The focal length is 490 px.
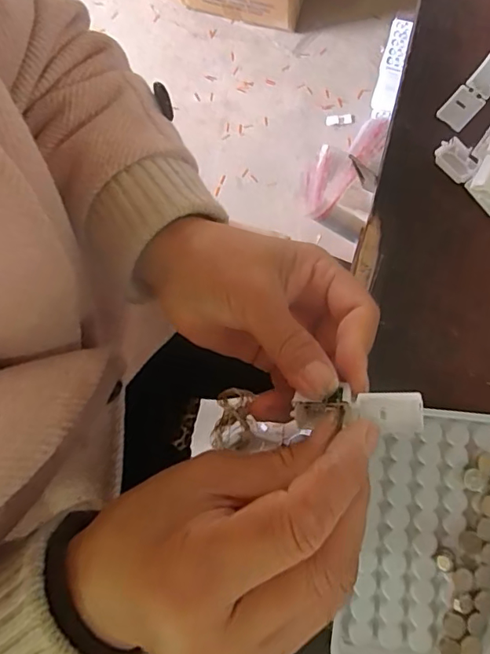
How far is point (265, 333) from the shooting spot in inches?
9.09

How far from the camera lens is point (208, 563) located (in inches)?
6.89

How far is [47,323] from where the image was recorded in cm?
26.1

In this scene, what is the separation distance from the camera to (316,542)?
172 mm

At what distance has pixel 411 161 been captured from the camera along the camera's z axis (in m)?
0.297

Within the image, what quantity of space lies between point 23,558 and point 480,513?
0.224 metres

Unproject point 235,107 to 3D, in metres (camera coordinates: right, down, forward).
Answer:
(-0.019, -0.507, 1.051)

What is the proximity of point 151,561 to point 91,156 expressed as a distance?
0.209 metres

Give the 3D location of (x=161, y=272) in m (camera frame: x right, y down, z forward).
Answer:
(-0.042, -0.034, 0.271)

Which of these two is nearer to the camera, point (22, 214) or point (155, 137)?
point (22, 214)

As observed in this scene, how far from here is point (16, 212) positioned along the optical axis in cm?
23.1

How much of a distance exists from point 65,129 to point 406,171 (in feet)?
0.699

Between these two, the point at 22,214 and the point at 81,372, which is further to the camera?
the point at 81,372

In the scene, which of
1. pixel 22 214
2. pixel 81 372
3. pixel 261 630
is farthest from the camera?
pixel 81 372

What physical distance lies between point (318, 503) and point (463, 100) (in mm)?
267

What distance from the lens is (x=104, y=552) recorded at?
0.211 metres

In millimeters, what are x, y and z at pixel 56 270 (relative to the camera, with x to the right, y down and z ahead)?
(-89, -32, 251)

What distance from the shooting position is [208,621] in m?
0.173

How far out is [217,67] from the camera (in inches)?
41.32

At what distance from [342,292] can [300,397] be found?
0.055 metres

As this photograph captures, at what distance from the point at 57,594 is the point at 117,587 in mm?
45

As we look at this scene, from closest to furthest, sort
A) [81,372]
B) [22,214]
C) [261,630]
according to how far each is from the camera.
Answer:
1. [261,630]
2. [22,214]
3. [81,372]
